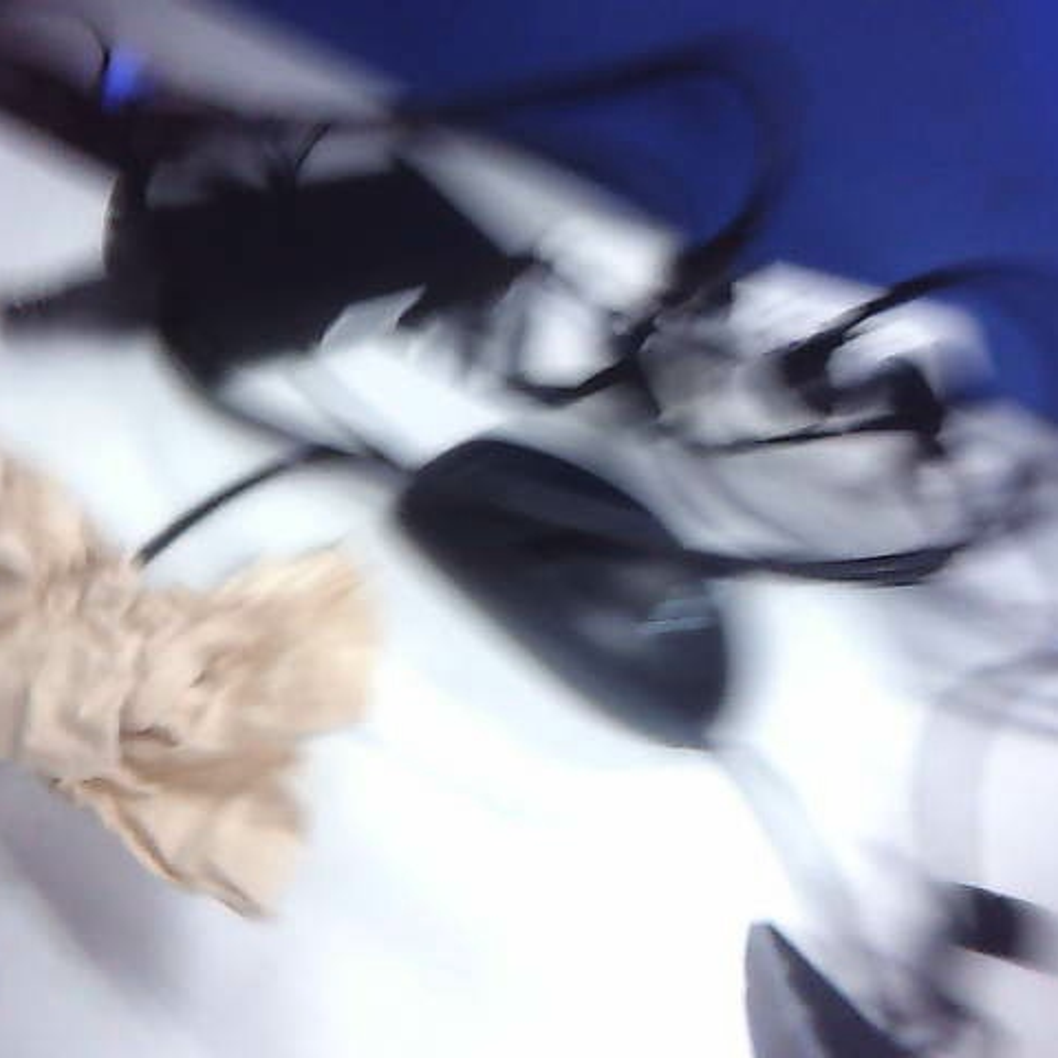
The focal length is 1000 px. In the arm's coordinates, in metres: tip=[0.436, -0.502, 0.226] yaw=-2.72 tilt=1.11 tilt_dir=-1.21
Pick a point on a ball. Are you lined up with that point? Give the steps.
Ball: at (139, 686)
Spot straight below the gripper: below the picture
Gap right in the picture ≈ -0.043 m
Gap up in the picture ≈ 0.068 m
Picture right, in the arm's axes = (cos(yaw), sin(yaw)) = (cos(-2.72), sin(-2.72)) = (-0.912, -0.409)
Picture up, in the arm's axes = (-sin(yaw), cos(yaw)) = (0.409, -0.912)
Move = gap right × picture right + gap up × picture up = -0.043 × (-0.912, -0.409) + 0.068 × (0.409, -0.912) = (0.067, -0.044) m
New position = tip + move = (0.436, -0.502) + (0.067, -0.044) = (0.503, -0.546) m
Length of the move = √(0.067² + (-0.044)²) = 0.080 m
Lined up (within 0.02 m)? 0.080 ≥ 0.02, so no
